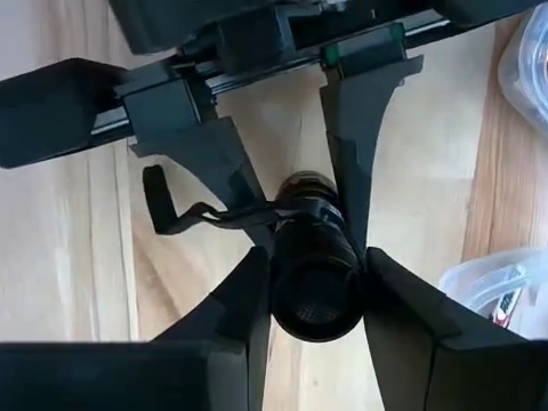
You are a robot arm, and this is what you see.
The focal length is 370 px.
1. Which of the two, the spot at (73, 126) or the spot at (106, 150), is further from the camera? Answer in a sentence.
The spot at (106, 150) is the farther one.
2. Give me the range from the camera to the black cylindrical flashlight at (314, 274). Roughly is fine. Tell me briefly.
About 9 centimeters from the camera.
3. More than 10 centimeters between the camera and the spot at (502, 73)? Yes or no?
yes
